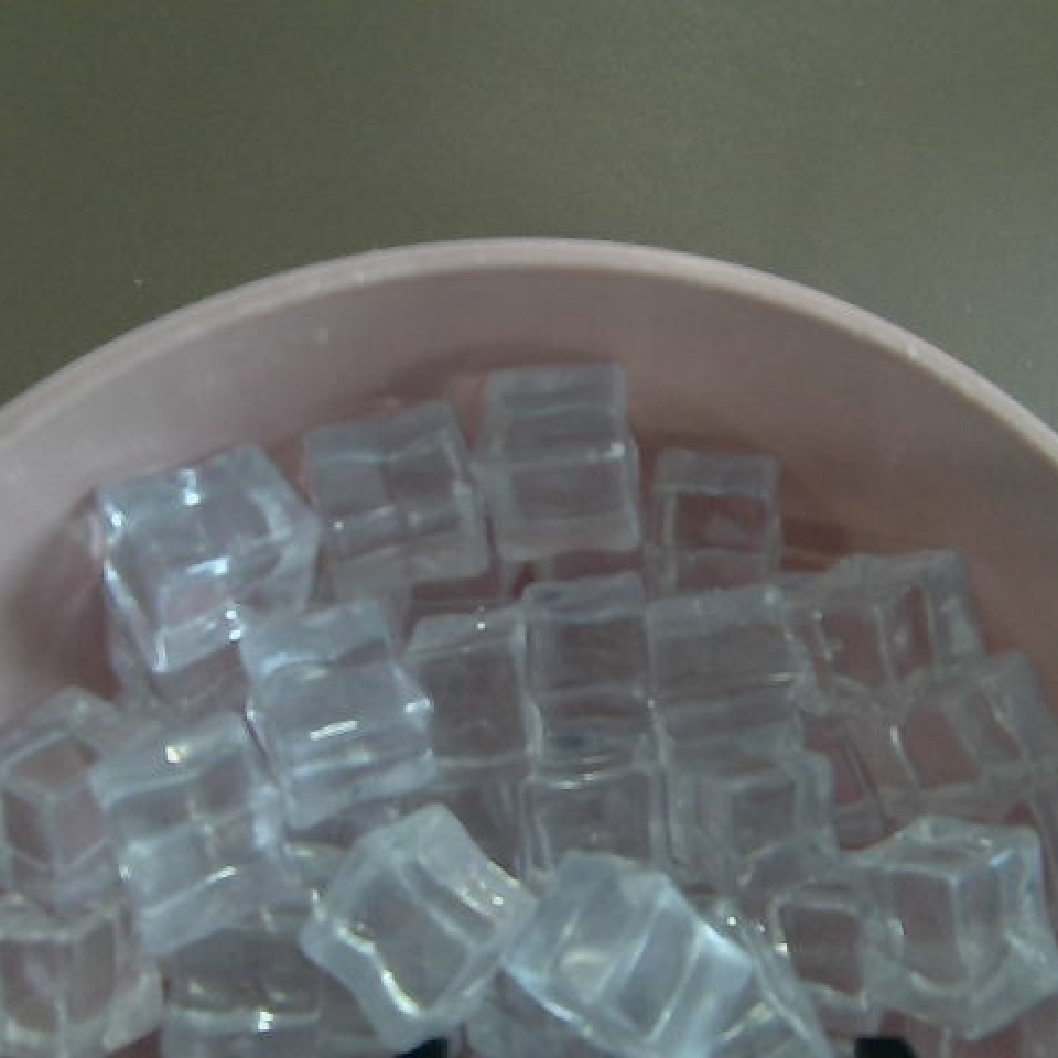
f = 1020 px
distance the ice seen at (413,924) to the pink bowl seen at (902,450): 3.8 inches
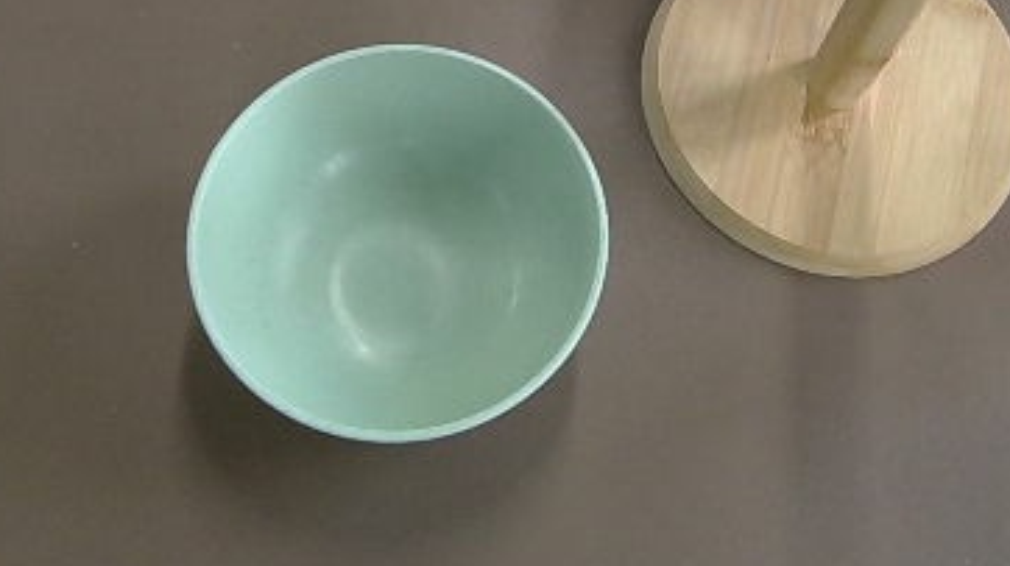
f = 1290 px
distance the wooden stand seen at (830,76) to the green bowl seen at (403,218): 6.4 inches
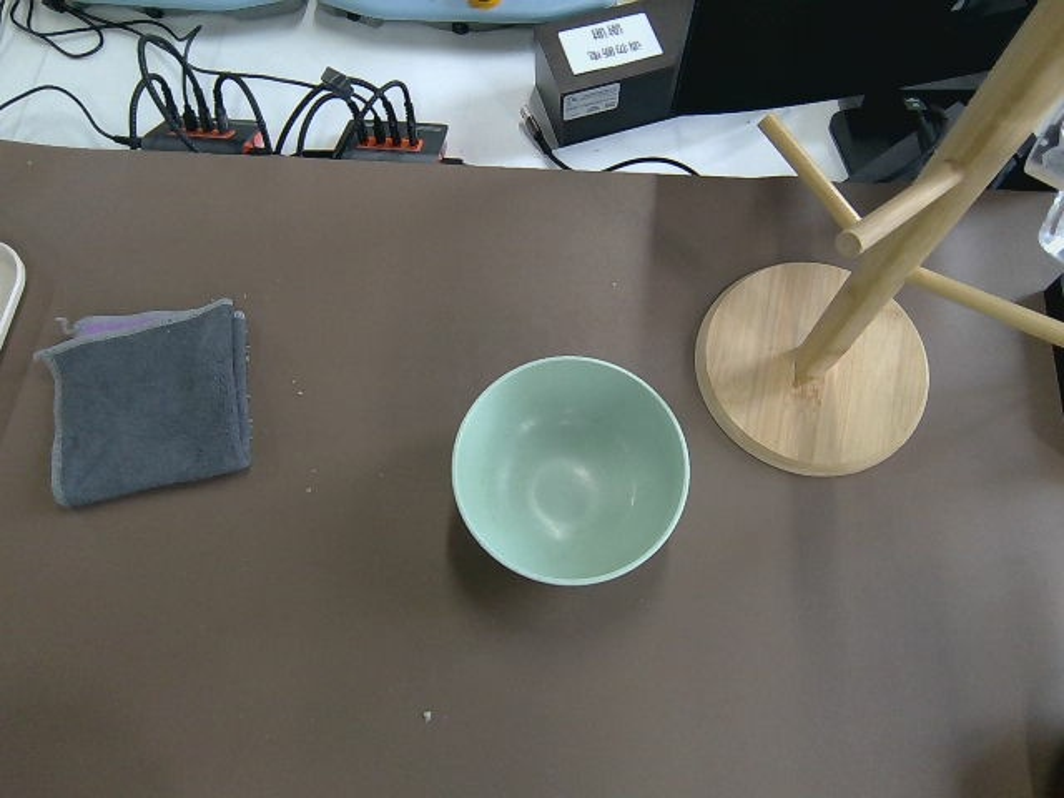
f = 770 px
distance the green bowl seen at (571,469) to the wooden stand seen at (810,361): 6.4 inches
